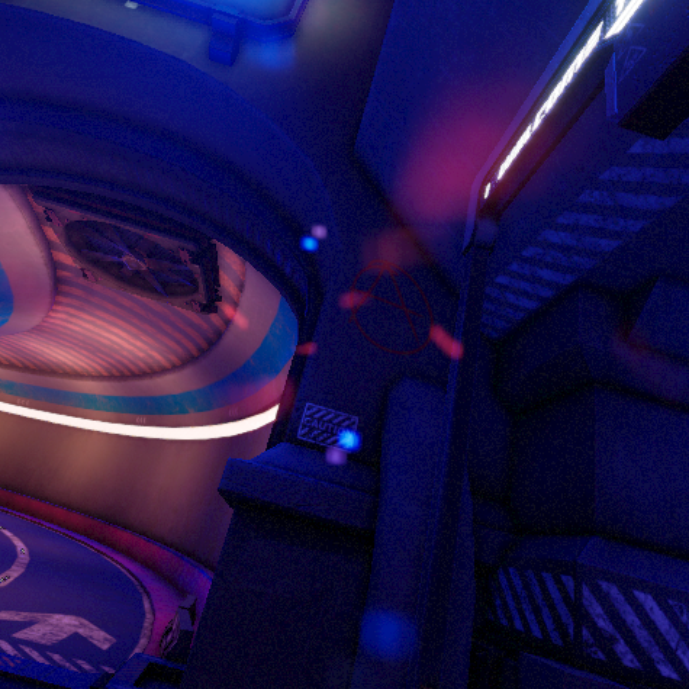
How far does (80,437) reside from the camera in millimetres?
40019

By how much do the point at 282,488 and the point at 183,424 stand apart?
27.8 metres

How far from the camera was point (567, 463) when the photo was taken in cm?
641

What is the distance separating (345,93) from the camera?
10.4 metres

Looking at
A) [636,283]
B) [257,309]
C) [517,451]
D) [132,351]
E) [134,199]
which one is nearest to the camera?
[636,283]

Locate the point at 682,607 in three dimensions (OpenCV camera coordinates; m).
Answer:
(3.58, 2.78, 5.20)

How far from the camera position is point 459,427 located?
160 inches

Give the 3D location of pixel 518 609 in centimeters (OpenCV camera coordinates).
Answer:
(212, 323, 591)

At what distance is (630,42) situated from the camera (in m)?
2.73

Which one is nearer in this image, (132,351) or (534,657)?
(534,657)

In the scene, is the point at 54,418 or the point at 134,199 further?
the point at 54,418

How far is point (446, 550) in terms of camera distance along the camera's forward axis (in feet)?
12.1

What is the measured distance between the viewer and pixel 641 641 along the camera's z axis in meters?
4.99

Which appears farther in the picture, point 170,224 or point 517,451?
point 170,224

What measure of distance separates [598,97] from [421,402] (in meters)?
4.62

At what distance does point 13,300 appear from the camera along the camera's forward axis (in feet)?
72.3

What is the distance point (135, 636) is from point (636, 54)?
16047mm

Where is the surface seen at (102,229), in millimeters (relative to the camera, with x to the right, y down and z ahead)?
(-8275, -3934, 15356)

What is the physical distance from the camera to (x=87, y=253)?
17.3m

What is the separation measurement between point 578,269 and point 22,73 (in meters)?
13.4

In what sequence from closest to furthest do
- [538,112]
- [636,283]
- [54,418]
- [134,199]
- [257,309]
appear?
[538,112] → [636,283] → [134,199] → [257,309] → [54,418]

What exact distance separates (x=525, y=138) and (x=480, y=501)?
17.9 ft

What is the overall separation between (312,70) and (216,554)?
753 inches
